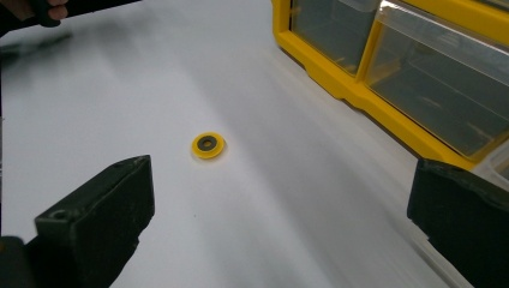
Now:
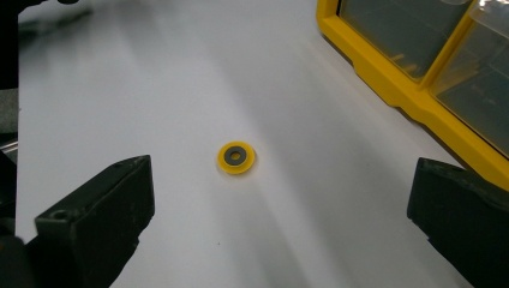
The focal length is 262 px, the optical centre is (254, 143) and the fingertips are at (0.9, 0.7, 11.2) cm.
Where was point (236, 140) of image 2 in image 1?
[208, 130]
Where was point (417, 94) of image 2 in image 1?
[354, 85]
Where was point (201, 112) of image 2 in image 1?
[176, 111]
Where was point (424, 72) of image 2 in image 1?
[357, 68]
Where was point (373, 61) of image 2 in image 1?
[320, 64]
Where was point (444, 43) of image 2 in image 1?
[366, 43]
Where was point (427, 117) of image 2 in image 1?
[365, 103]
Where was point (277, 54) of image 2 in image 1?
[242, 63]
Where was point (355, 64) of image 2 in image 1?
[307, 67]
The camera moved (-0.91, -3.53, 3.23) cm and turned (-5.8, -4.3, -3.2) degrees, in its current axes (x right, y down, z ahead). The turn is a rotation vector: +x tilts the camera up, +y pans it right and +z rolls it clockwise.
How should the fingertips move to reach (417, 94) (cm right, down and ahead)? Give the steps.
In image 1: (354, 85)
Lens distortion: small
Without the rotation = (354, 85) rotated by (5.8, 4.3, 3.2) degrees = (385, 61)
Parallax in y = 61 - 94 = -33 px
Pixels from centre = 61 - 143 = -82 px
Depth = (focal length * move down - pixels from centre * move ahead) / parallax = (262 * (-3.53) - (-82) * 3.23) / (-33) = (-924.86 - (-264.86)) / (-33) = -660 / (-33) = 20.0 cm
Right of the camera ≈ 12.6 cm
Down from the camera ≈ -3.8 cm
Offset = (right, down, depth) - fingertips = (12.6, -3.8, 20.0) - (0.9, 0.7, 11.2) = (11.7, -4.5, 8.8) cm
Between the fingers? no
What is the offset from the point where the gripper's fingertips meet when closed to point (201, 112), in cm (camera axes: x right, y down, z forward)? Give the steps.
In image 1: (176, 111)
Lens distortion: small
Without the rotation = (176, 111) rotated by (5.8, 4.3, 3.2) degrees = (198, 81)
Parallax in y = 81 - 112 = -31 px
Pixels from centre = 81 - 143 = -62 px
Depth = (focal length * move down - pixels from centre * move ahead) / parallax = (262 * (-3.53) - (-62) * 3.23) / (-31) = (-924.86 - (-200.26)) / (-31) = -724.6 / (-31) = 23.4 cm
Right of the camera = (x - centre x) * depth / focal length = (201 - 254) * 23.4 / 262 = -4.7 cm
Down from the camera = (y - centre y) * depth / focal length = (112 - 143) * 23.4 / 262 = -2.8 cm
Offset = (right, down, depth) - fingertips = (-4.7, -2.8, 23.4) - (0.9, 0.7, 11.2) = (-5.6, -3.5, 12.2) cm
Between the fingers? no
